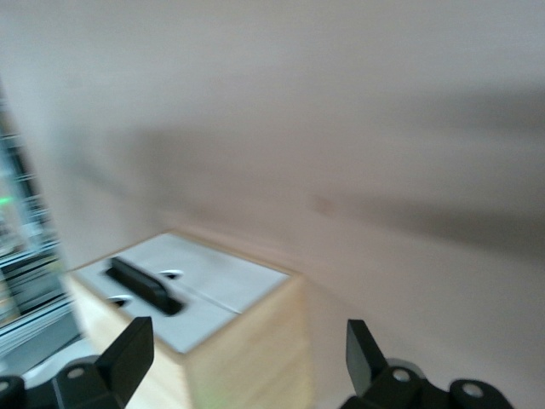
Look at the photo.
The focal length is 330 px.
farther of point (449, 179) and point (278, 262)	point (278, 262)
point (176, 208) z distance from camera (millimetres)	625
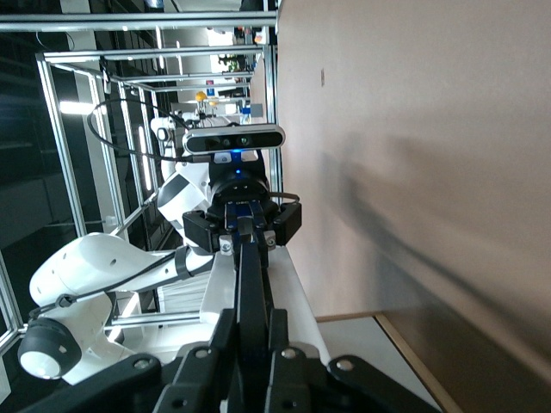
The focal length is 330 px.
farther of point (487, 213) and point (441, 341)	point (441, 341)
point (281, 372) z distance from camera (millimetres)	107
